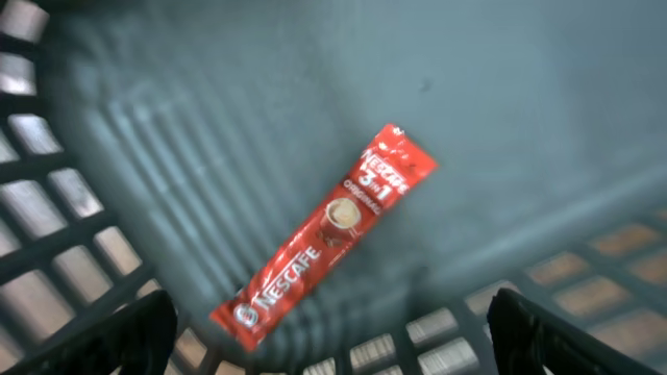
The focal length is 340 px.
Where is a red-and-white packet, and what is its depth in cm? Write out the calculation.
Position in the image: (394, 165)
Edge pixels: (234, 335), (413, 143)
Size in the image = sqrt((413 - 234)**2 + (335 - 143)**2) = 262 px
Physical size ~ 15.0 cm
Depth = focal length * physical size / size in the image = 340 * 15.0 / 262 = 19.5 cm
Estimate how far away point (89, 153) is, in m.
0.18
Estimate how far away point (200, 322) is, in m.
0.20
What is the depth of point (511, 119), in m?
0.18
